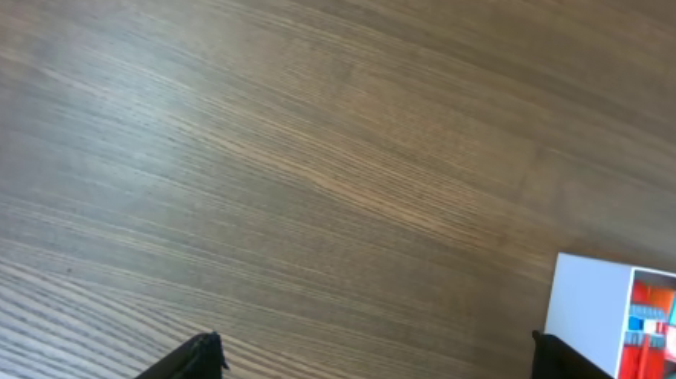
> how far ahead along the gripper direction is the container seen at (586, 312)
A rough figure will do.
20 cm
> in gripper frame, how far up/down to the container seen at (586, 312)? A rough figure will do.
16 cm down
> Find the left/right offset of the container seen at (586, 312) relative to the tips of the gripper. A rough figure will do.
14 cm to the right
